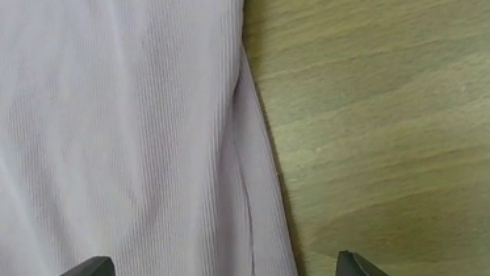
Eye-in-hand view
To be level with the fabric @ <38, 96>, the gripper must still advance 139 mm.
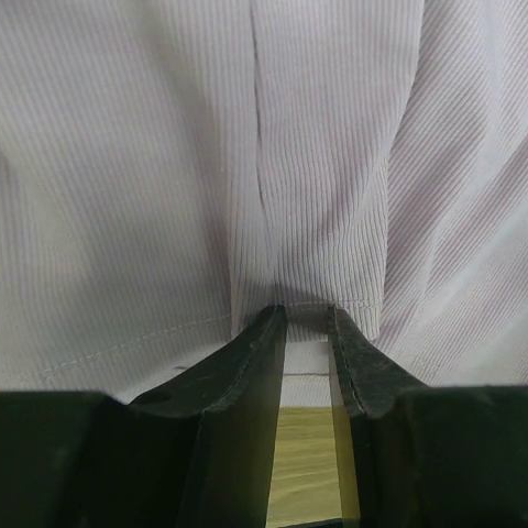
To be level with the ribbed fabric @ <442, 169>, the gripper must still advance 41 mm.
